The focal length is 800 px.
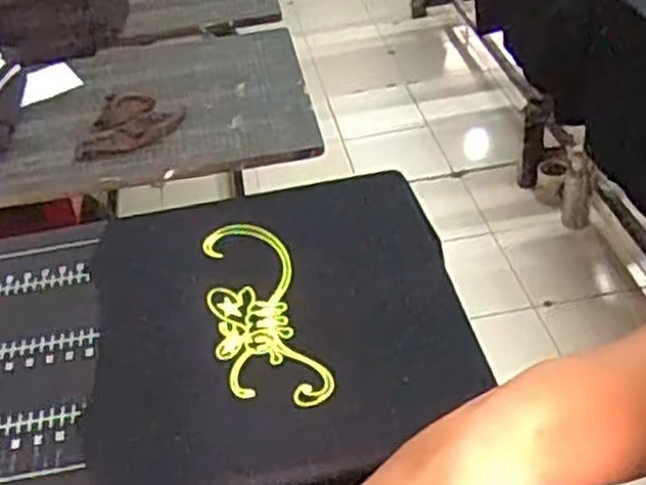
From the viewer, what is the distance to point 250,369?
0.771 m

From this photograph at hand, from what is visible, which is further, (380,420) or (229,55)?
(229,55)

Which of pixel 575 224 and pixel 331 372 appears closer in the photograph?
pixel 331 372

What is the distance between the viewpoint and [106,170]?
3.628 ft

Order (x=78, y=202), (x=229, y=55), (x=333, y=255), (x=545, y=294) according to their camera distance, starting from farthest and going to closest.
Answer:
(x=545, y=294) → (x=229, y=55) → (x=78, y=202) → (x=333, y=255)

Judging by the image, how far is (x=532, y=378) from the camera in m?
0.385

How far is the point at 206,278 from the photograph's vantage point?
87.9 cm

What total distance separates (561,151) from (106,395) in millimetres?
1978

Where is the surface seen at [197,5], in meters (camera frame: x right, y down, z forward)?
(-0.238, -0.450, 1.506)

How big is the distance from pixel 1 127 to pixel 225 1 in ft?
1.834

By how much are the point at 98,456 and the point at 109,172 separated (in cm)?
50.4

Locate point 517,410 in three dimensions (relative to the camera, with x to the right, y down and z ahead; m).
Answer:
(0.086, 0.074, 0.359)

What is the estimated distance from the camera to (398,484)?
0.346 m

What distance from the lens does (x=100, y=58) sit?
1393mm

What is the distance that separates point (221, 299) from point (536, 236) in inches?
66.79

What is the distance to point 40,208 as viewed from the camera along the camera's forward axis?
1.099 meters

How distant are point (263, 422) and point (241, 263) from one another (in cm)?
22.7

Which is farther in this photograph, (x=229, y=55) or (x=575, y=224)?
(x=575, y=224)

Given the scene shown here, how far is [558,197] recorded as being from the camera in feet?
8.153

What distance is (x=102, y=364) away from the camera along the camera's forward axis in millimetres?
794

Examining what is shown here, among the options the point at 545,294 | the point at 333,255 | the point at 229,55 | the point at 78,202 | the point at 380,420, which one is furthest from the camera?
the point at 545,294

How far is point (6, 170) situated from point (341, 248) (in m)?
0.512

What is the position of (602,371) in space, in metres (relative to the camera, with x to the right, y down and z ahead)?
(0.134, 0.062, 0.391)
